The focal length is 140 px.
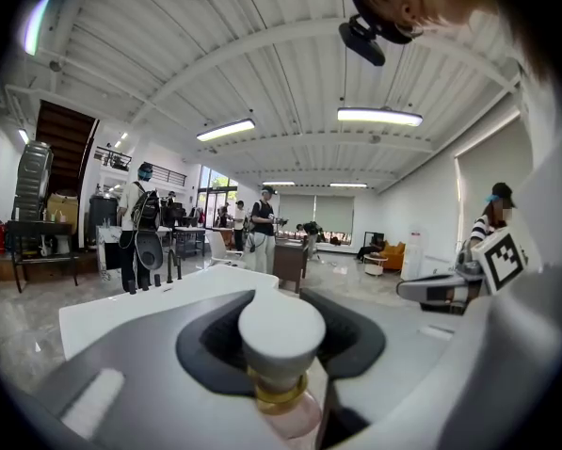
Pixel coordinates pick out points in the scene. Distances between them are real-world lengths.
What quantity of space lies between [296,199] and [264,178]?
1560mm

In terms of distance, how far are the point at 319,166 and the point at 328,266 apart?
2901mm

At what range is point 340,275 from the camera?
122.65 inches

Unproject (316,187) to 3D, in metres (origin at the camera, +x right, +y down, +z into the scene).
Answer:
(1.447, -1.496, 5.549)

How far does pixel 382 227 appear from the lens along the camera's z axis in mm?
4905

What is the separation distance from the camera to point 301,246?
2.242 m

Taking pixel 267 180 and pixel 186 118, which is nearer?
pixel 186 118

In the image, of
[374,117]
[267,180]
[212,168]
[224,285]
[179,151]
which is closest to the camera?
[224,285]

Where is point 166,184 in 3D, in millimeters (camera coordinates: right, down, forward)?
(-4311, -1536, 4323)

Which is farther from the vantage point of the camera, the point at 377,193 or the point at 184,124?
the point at 377,193

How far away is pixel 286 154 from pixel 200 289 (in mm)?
3444

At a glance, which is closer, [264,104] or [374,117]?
[374,117]

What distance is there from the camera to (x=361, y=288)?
7.730ft

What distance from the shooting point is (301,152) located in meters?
3.171

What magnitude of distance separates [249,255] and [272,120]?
2.319 m

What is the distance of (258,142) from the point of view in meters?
2.717

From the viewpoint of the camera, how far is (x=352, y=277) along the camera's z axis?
2992 mm

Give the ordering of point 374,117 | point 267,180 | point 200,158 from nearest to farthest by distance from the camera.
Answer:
point 374,117 → point 200,158 → point 267,180

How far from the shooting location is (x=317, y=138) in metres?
2.370

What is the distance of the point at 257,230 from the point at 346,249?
447.6 cm

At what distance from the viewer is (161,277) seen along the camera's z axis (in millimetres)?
1896

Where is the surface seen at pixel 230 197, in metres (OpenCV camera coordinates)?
(-1.885, -1.034, 5.031)

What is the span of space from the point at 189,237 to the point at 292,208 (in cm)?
385.9
